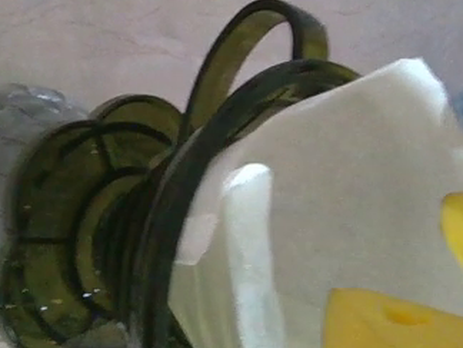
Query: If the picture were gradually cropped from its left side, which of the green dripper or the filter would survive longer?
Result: the filter
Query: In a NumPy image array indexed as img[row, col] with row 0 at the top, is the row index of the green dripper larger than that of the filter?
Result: yes
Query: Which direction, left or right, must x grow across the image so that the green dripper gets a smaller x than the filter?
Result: right
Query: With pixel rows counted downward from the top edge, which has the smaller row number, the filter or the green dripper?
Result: the filter
